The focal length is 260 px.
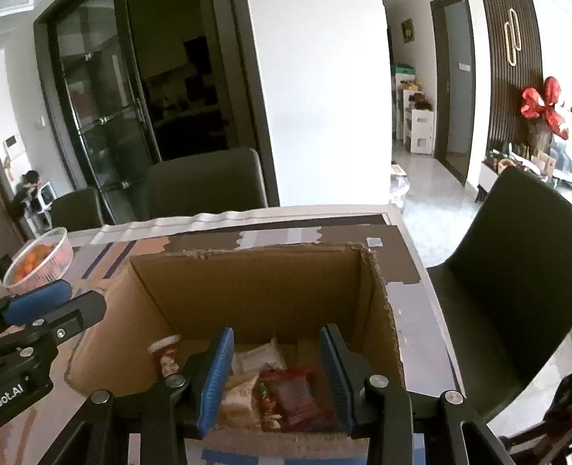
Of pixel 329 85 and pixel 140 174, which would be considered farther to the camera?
pixel 140 174

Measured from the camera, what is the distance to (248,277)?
232mm

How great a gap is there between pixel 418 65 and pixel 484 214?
136.49 inches

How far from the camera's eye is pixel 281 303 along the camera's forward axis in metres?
0.25

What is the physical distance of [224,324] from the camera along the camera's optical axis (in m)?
0.28

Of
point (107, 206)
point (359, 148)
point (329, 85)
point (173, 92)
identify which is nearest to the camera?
point (329, 85)

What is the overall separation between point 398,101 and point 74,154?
12.662 feet

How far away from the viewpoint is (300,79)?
1067 millimetres

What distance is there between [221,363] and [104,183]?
2097 mm

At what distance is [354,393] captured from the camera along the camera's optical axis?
6.7cm

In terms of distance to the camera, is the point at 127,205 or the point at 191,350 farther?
the point at 127,205

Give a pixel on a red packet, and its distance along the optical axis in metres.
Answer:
(297, 397), 0.217 metres

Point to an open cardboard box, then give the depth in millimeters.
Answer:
(256, 281), 235 millimeters

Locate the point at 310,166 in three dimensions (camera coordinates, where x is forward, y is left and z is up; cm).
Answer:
(131.0, -12.4, 34.0)

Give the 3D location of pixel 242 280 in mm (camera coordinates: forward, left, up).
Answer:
(236, 39, -44)

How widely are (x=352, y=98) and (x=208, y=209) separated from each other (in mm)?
861

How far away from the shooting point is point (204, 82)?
2799mm

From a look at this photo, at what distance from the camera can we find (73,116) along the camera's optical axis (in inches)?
50.40

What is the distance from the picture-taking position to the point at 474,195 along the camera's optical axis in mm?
2011
